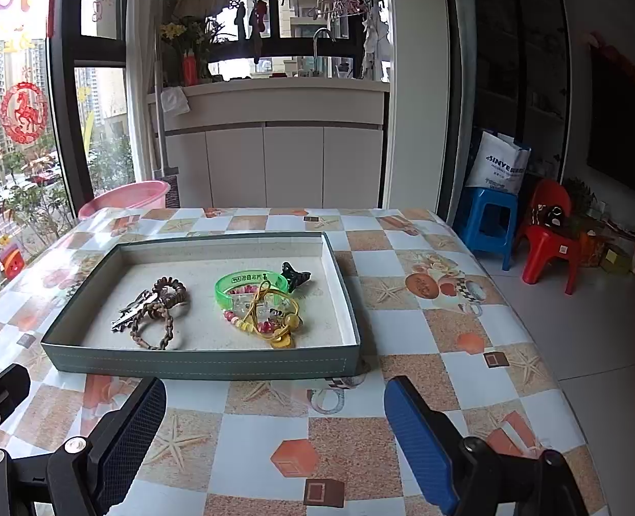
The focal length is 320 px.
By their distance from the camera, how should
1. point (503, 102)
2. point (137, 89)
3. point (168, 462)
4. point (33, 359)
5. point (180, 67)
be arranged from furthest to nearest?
point (503, 102), point (180, 67), point (137, 89), point (33, 359), point (168, 462)

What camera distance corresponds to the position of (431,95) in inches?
47.75

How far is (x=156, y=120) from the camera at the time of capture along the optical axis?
4.342 feet

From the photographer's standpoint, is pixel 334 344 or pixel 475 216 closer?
pixel 334 344

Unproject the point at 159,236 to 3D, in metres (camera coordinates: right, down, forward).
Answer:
(-0.256, -0.040, 0.469)

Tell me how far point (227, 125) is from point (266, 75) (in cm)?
58.8

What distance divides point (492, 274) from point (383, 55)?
130.2 centimetres

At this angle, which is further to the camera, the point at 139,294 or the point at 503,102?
the point at 503,102

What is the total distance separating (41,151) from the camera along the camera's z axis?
2.622ft

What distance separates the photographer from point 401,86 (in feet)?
3.94

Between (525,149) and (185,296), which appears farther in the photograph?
(525,149)

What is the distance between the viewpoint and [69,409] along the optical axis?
178mm

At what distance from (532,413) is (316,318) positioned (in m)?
0.23

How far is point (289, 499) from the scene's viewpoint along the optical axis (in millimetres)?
150

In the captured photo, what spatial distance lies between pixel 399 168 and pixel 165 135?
3.755 ft

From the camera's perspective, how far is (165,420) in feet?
0.62

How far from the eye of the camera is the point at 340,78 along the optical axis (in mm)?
1278

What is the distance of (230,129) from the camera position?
1.40 meters

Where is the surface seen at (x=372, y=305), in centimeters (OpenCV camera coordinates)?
(6.0, 5.0, 33.3)

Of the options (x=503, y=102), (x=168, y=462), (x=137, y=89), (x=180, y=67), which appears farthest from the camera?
(x=503, y=102)

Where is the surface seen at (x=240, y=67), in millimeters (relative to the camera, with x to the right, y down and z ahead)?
(-417, -1180, 1621)

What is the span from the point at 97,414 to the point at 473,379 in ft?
1.06

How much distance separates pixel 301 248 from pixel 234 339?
17.5 cm
